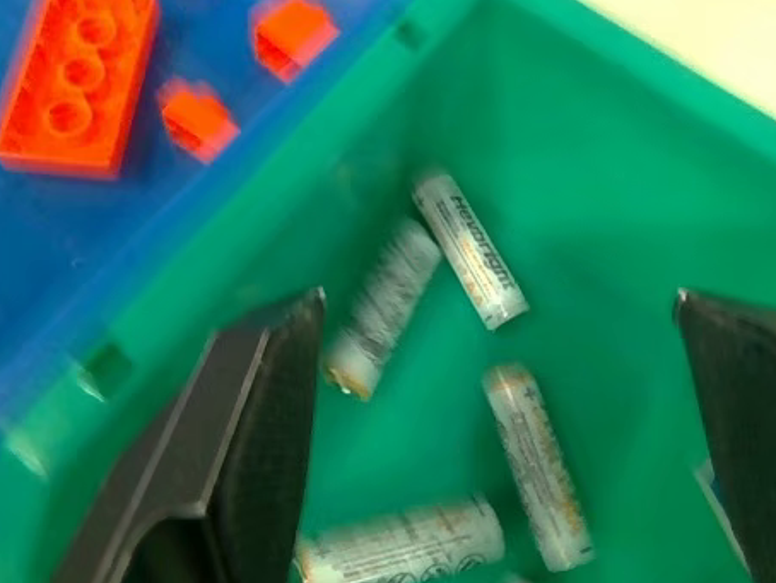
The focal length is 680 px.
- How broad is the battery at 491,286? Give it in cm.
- 1.4 cm.
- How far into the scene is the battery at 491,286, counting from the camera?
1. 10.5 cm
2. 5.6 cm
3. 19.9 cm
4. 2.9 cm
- 3.
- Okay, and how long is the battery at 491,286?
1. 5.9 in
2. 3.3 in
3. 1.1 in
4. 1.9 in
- 4.
